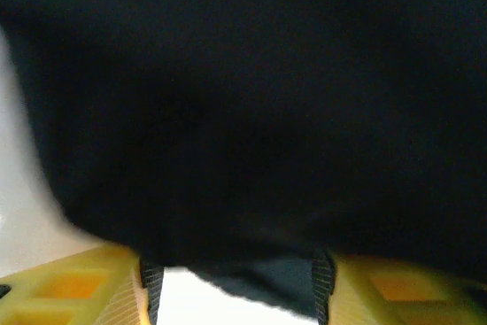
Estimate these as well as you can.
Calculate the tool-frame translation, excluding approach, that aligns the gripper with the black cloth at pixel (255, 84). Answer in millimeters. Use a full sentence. To line the gripper up with the black cloth at pixel (255, 84) in its own frame, it should move 4 mm to the right and 46 mm up.
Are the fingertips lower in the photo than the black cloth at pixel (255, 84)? Yes.
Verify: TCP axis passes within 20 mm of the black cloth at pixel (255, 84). No
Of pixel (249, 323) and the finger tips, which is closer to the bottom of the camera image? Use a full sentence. Pixel (249, 323) is closer to the bottom edge than the finger tips.
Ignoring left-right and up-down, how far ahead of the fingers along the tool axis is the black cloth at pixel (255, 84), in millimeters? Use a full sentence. In the gripper's forward direction, the gap from the tips to the black cloth at pixel (255, 84) measures 5 mm.
